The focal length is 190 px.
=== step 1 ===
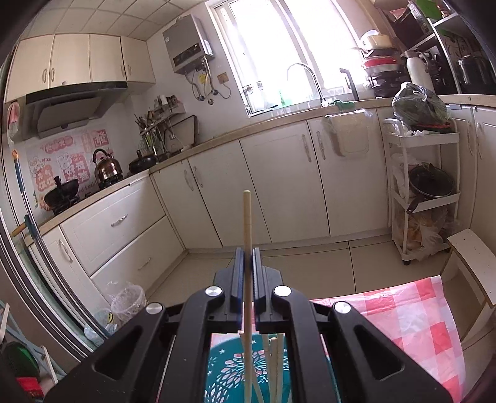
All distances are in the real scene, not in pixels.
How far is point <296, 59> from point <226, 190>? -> ~1190 millimetres
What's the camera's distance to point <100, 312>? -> Looks like 659 millimetres.
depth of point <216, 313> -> Point <216, 313> sits about 71 millimetres away.
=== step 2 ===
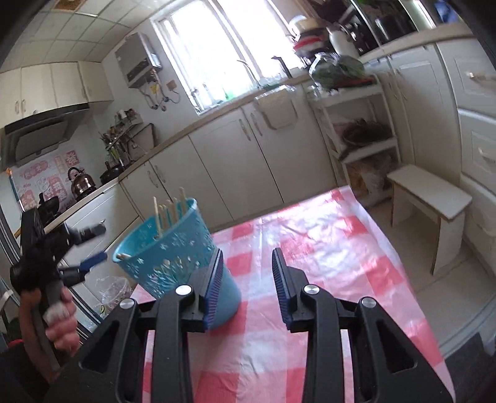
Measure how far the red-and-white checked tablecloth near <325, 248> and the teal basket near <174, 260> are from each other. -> 216 millimetres
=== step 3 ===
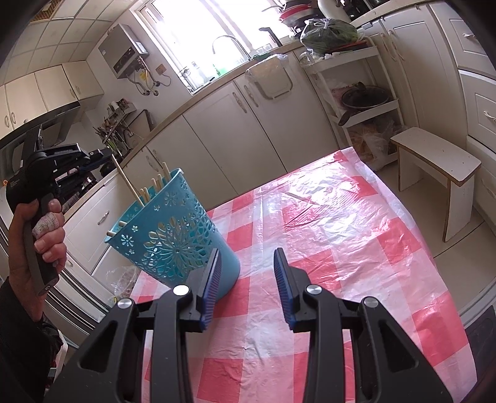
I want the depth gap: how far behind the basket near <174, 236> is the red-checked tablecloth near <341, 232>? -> Around 40 millimetres, I think.
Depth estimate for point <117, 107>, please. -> 1318 millimetres.
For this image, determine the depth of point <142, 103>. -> Maybe 1417 millimetres.
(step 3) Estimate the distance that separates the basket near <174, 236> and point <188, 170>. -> About 1147 millimetres apart.
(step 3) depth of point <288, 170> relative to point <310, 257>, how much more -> Roughly 950 millimetres.
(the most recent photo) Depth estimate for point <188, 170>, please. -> It's about 1234 millimetres away.
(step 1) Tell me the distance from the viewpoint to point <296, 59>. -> Close to 1140 millimetres.
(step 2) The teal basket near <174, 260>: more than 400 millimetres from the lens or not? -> No
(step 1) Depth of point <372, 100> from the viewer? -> Maybe 654 millimetres.
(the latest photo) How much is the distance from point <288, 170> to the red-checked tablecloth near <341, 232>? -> Roughly 998 millimetres.
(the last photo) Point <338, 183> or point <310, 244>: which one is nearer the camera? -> Point <310, 244> sits closer.
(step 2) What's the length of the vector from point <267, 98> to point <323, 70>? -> I'd say 308 millimetres.
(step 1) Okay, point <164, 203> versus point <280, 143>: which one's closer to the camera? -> Point <280, 143>, it seems.
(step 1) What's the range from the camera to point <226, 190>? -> 1126 millimetres from the camera.
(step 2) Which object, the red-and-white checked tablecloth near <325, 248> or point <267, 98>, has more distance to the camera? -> The farther one is point <267, 98>.
